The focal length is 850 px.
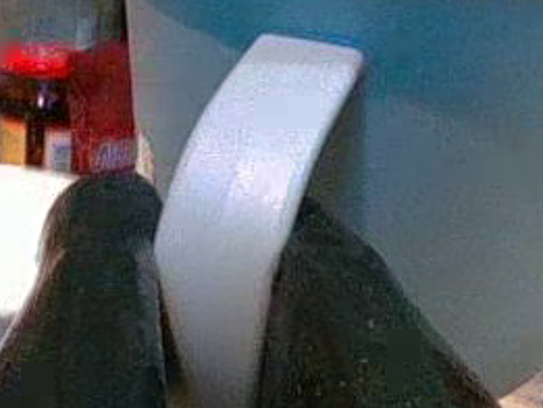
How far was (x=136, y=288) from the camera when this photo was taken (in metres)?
0.069

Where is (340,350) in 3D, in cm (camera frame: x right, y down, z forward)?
(0.5, 1.1, 6.7)

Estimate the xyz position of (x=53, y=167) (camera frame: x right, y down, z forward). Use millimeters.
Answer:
(-115, -19, 437)

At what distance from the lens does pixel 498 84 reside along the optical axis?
3.89 inches

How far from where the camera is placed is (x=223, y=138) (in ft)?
0.264

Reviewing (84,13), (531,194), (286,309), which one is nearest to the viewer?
(286,309)

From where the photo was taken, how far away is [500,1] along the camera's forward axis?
0.300 ft

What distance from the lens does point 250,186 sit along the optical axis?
3.05 inches

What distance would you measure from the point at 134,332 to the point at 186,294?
1.2 centimetres

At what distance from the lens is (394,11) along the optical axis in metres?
0.091

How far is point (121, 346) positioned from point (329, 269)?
20 mm

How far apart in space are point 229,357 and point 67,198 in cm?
2.3

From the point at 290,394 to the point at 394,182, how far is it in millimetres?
43

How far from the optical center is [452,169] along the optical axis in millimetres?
106

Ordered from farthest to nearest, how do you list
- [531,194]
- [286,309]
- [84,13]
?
[84,13] > [531,194] > [286,309]

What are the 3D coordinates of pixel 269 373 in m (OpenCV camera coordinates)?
(0.000, 0.015, 0.076)

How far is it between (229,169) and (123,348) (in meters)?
0.022

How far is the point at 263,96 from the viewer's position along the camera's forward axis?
85mm

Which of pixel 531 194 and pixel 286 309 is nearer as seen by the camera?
pixel 286 309

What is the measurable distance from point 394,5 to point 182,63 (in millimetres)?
33

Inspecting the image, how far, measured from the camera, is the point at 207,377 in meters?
0.080

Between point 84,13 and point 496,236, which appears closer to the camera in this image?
point 496,236
